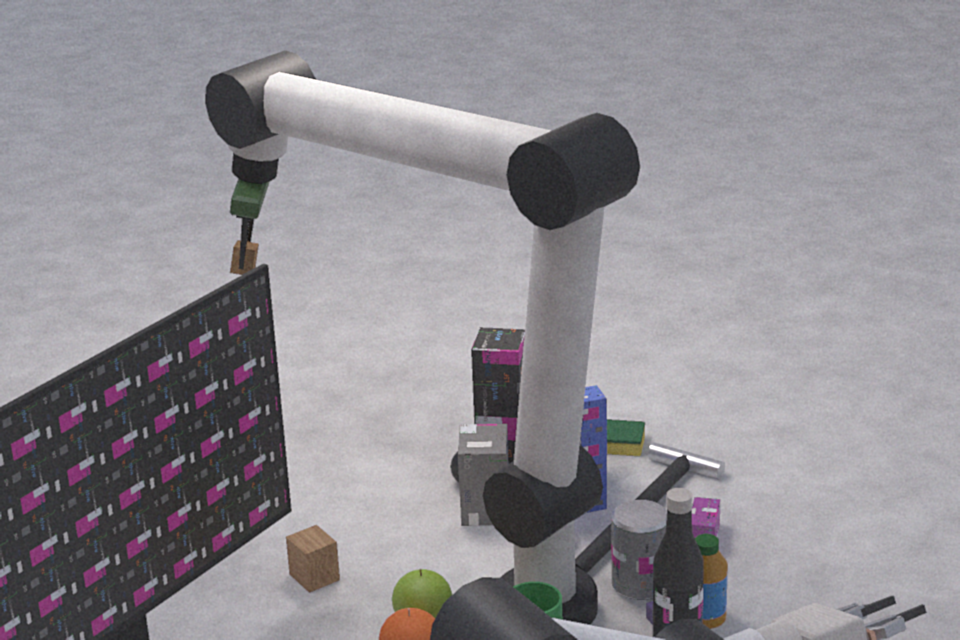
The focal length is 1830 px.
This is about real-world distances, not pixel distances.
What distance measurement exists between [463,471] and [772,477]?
0.457 metres

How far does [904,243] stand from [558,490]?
52.27 inches

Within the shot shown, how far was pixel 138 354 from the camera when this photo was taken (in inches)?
78.87

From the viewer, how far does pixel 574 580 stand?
2296 mm

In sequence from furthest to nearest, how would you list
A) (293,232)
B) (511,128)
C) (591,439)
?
1. (293,232)
2. (591,439)
3. (511,128)

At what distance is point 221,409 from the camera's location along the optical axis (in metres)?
2.143

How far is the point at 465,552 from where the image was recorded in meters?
2.458

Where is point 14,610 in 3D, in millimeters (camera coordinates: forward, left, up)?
(1939, 494, -308)

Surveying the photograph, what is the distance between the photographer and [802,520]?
8.201 feet

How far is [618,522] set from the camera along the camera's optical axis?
2.313m

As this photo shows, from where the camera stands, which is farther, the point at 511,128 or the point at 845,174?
the point at 845,174

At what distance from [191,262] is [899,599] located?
152.8cm

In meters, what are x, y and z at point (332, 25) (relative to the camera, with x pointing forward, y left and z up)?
(4.573, 0.369, 0.738)

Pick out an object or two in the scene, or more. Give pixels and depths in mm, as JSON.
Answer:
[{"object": "bottle", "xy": [677, 566], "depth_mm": 2154}]

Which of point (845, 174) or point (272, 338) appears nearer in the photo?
point (272, 338)

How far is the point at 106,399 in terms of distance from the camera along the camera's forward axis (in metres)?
1.978

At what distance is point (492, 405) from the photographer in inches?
102.08

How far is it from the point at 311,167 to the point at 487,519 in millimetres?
1392
